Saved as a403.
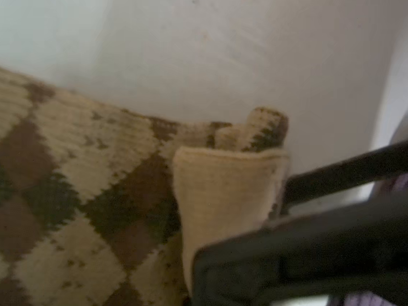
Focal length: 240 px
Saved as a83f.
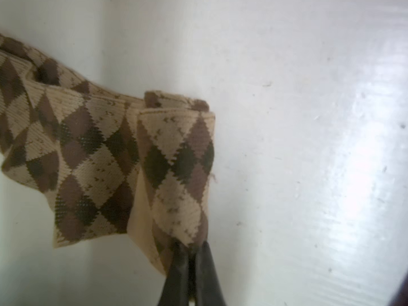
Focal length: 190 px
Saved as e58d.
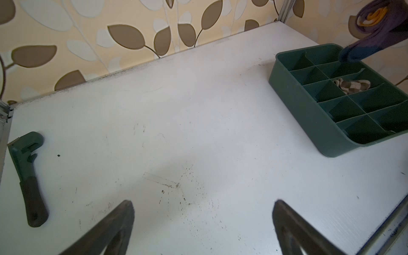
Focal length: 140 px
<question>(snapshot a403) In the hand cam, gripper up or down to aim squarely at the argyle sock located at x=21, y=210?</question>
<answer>Go up to aim at the argyle sock located at x=21, y=210.</answer>
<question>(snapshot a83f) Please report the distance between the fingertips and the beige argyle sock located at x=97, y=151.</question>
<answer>Around 74 mm to the beige argyle sock located at x=97, y=151.</answer>
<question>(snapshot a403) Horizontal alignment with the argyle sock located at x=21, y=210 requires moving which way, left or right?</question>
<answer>Left, I think.</answer>
